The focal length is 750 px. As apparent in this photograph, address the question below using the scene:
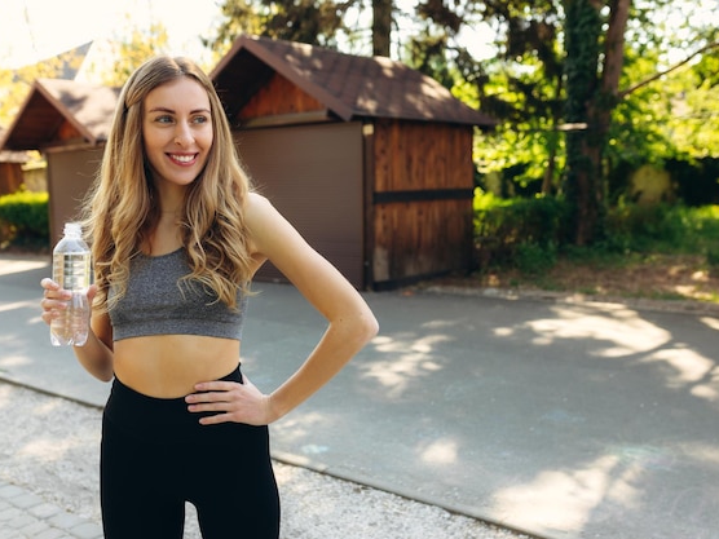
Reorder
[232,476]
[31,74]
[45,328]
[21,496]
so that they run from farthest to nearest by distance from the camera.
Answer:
[31,74], [45,328], [21,496], [232,476]

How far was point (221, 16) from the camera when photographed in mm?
19463

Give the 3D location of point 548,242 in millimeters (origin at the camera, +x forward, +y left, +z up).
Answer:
(13748, -3485, 500)

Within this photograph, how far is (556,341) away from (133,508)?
260 inches

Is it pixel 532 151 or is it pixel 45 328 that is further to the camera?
pixel 532 151

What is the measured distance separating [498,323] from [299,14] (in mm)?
11610

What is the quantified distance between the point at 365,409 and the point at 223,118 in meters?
4.02

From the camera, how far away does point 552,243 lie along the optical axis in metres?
13.8

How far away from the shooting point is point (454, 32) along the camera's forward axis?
17806mm

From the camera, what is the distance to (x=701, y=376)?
256 inches

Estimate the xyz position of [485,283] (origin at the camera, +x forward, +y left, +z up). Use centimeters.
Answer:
(1234, -208, -23)

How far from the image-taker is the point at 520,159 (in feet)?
62.1

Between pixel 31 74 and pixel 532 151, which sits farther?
pixel 31 74

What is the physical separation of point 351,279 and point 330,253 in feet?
2.03

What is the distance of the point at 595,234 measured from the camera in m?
15.4

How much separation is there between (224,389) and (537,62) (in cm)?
1796

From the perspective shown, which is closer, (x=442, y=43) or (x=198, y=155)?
(x=198, y=155)

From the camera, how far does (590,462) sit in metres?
4.55

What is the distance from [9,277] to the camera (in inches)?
592

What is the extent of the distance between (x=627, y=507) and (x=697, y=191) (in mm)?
23765

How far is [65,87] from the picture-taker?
16.4 metres

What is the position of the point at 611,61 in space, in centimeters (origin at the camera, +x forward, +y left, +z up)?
(1518, -510, 423)

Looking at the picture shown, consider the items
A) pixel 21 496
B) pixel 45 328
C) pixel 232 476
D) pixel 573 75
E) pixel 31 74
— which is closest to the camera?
pixel 232 476
